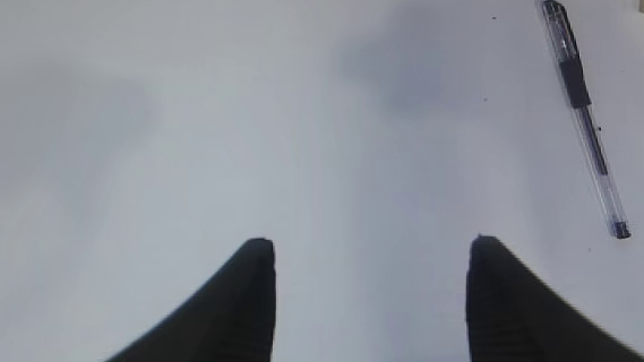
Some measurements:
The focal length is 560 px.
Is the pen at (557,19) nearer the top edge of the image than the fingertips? Yes.
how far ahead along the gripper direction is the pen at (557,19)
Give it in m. 0.244 m from the fingertips.
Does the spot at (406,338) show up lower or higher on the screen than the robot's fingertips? The spot at (406,338) is lower in the image.
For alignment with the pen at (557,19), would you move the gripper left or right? Right!
